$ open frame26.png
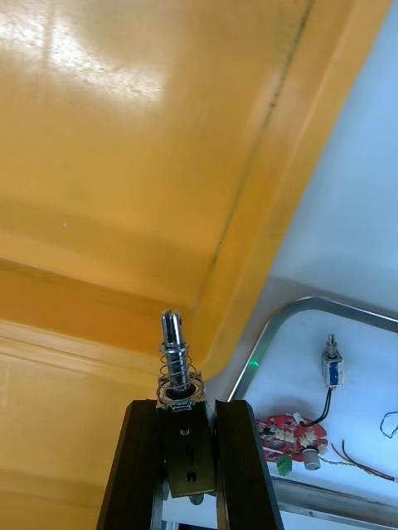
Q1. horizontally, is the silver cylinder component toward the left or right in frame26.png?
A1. right

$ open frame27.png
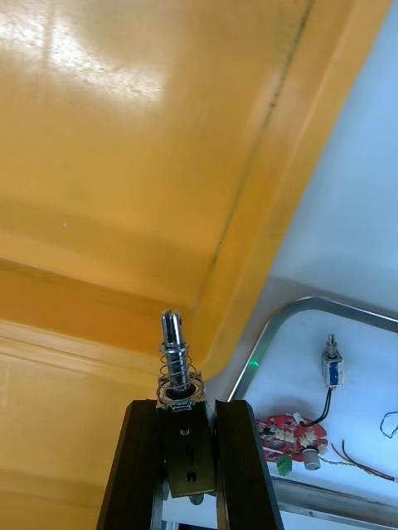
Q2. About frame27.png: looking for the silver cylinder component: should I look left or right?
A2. right

